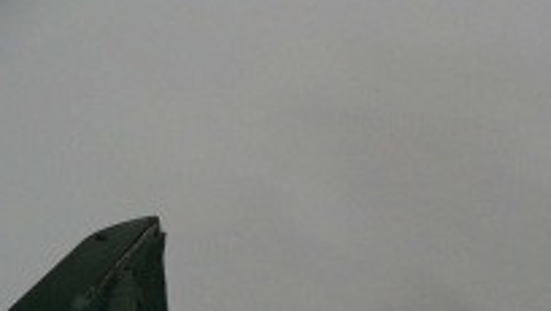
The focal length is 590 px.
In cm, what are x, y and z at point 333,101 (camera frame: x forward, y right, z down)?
(19.6, 2.0, -1.8)

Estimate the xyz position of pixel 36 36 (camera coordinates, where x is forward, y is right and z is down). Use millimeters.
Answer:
(246, -93, -46)

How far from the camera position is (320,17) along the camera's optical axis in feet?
0.718

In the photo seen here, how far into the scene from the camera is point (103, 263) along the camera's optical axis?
83 millimetres

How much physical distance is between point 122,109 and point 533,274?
146 mm

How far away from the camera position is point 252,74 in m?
0.211

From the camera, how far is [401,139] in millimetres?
182

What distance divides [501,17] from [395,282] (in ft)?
0.336

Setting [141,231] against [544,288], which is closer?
[141,231]

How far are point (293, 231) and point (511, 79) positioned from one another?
0.085 meters

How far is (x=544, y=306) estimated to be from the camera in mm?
143

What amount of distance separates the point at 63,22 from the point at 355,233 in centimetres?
15.2

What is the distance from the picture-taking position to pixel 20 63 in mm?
239

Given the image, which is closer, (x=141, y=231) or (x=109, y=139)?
(x=141, y=231)

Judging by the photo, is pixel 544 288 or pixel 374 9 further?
pixel 374 9

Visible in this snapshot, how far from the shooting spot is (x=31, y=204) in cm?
20.0

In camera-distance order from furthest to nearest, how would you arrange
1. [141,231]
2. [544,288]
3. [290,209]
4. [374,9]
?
[374,9]
[290,209]
[544,288]
[141,231]

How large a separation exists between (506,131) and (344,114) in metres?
0.051

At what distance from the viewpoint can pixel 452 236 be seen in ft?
0.526

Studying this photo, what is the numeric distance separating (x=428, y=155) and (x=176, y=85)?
0.093m

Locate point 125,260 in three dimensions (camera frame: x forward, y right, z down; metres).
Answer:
(0.085, -0.021, 0.015)

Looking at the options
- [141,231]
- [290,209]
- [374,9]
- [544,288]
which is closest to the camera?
[141,231]

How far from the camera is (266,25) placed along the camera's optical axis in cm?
22.2
